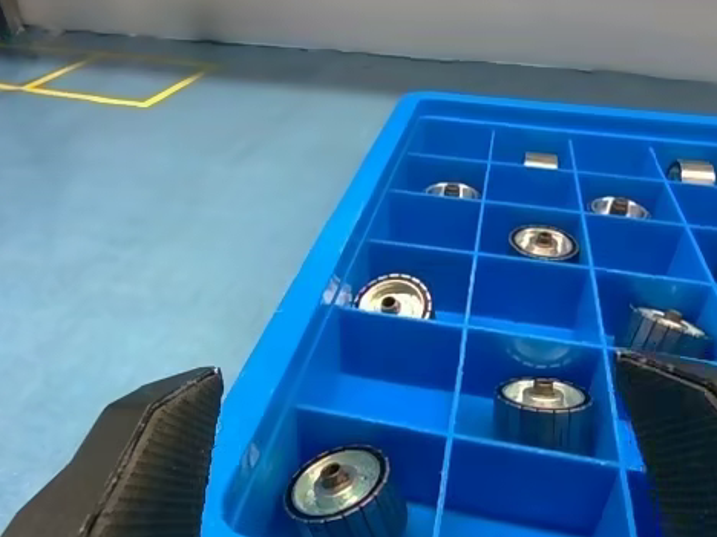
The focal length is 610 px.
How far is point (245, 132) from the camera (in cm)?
49.9
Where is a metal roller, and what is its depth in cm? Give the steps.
Position in the image: (347, 507)
Opposite edges: (299, 529), (395, 490)
Size in the image = sqrt((395 - 299)^2 + (529 - 490)^2) = 104 px
Physical size ≈ 3.0 cm
Distance = focal length * physical size / size in the image = 610 * 3.0 / 104 = 17.6 cm
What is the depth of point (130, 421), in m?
0.076
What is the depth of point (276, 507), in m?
0.180
